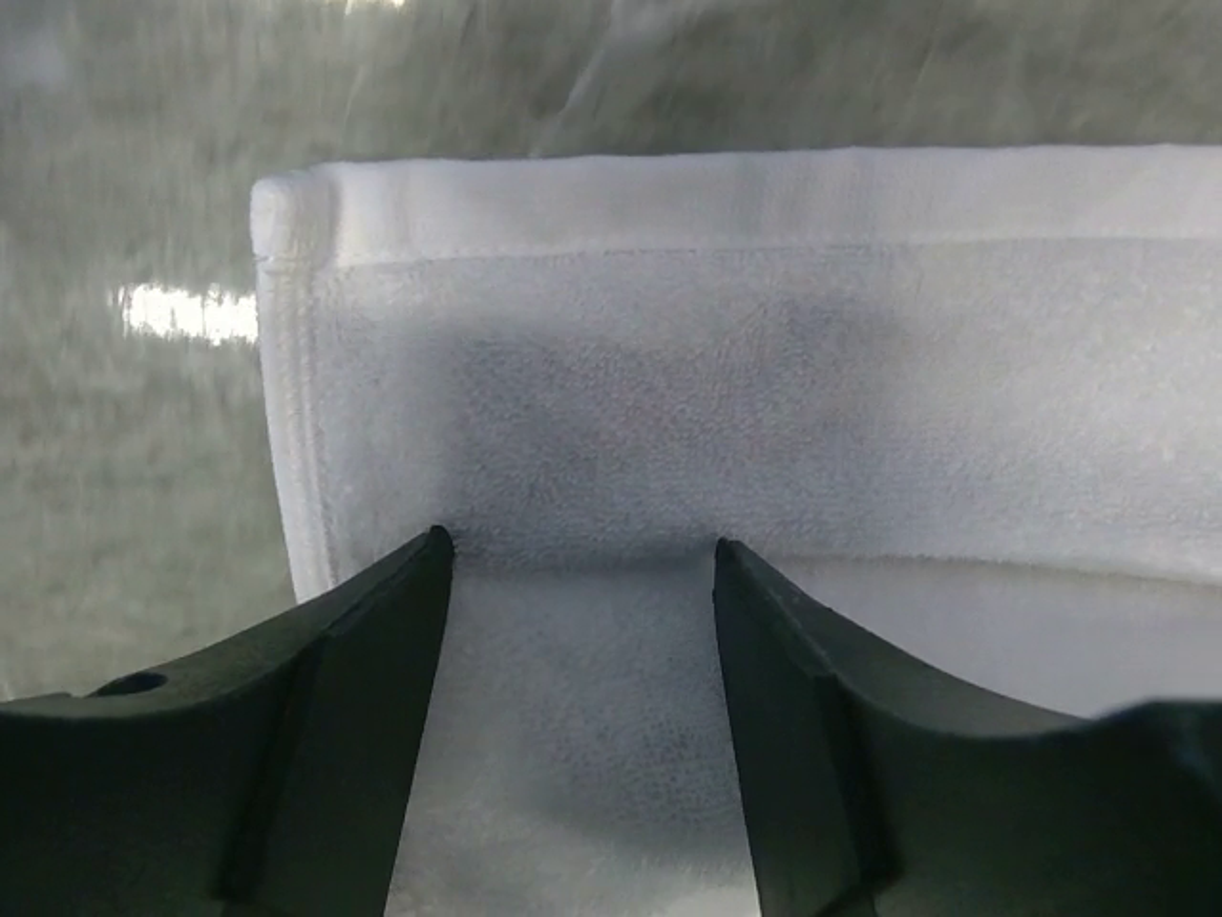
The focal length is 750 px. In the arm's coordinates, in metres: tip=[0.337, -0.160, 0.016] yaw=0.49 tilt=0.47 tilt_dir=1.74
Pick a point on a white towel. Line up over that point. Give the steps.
White towel: at (923, 373)
Spot straight below the gripper: (578, 552)
Offset right in the image ≈ 0.064 m
Offset up in the image ≈ 0.036 m
Image right, in the arm's axes = (cos(yaw), sin(yaw)) = (cos(0.49), sin(0.49)) = (0.882, 0.471)
Image up, in the arm's axes = (-sin(yaw), cos(yaw)) = (-0.471, 0.882)
Move = offset right × image right + offset up × image up = 0.064 × (0.882, 0.471) + 0.036 × (-0.471, 0.882) = (0.039, 0.062) m
Target = tip + move = (0.337, -0.160) + (0.039, 0.062) = (0.376, -0.098) m
Length of the move = √(0.039² + 0.062²) = 0.073 m
Lined up before the move (within 0.02 m)? 0.073 ≥ 0.02, so no
